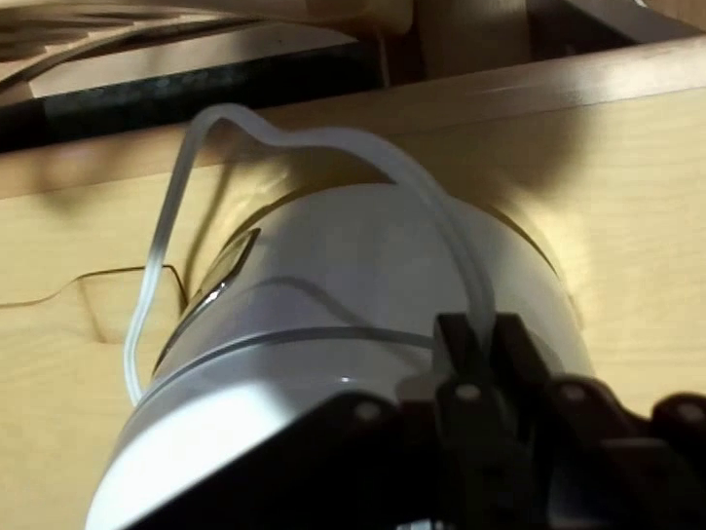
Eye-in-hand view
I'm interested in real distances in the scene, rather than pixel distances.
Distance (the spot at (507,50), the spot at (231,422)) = 109 centimetres
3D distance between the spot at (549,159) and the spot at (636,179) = 6 centimetres
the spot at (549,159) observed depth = 48 centimetres
